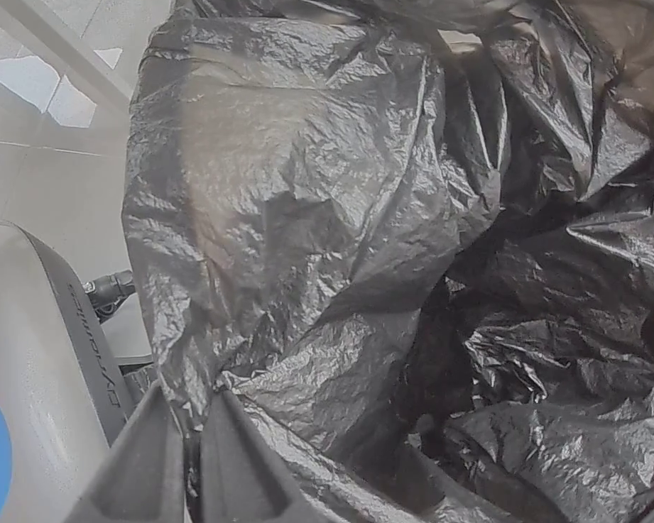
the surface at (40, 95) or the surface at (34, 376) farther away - The surface at (40, 95).
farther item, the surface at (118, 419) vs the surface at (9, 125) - The surface at (9, 125).
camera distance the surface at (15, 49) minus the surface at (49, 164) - 9.0 centimeters.
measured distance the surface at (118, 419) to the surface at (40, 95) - 64.3 centimeters.
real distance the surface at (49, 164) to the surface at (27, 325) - 43.3 centimeters.
